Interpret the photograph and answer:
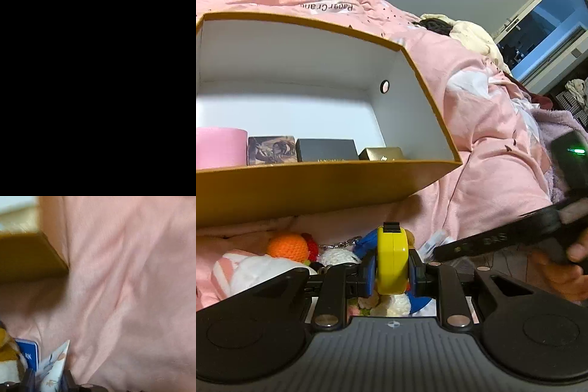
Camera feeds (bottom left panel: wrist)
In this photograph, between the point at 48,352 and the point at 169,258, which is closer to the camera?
the point at 169,258

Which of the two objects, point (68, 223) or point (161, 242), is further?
point (68, 223)

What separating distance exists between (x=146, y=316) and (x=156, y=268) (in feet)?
0.116

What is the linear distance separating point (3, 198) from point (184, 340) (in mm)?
236

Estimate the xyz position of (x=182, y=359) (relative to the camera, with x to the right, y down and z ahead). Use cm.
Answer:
(3.9, 2.7, 8.9)

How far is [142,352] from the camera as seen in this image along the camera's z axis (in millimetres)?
108

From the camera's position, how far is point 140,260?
0.544 ft

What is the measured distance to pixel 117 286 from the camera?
0.170 metres

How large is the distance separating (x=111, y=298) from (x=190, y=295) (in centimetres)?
7.7

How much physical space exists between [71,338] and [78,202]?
0.433 feet

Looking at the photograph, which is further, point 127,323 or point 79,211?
point 79,211

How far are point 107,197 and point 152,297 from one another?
0.120m

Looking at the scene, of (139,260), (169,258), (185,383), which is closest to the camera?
(185,383)

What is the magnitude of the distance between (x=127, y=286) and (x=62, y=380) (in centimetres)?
8.9

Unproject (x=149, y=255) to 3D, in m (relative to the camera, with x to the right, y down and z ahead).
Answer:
(0.038, -0.029, 0.154)

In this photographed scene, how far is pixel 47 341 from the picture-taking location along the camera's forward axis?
0.188 meters

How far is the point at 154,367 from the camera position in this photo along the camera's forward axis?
9.8cm

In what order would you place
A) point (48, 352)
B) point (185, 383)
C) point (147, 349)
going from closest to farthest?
1. point (185, 383)
2. point (147, 349)
3. point (48, 352)

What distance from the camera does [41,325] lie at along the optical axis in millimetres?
192

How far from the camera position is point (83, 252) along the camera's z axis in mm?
185

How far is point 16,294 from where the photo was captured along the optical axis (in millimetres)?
207

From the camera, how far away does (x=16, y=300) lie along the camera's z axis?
0.676 feet

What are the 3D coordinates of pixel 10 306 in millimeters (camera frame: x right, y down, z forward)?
(-87, 11, 205)
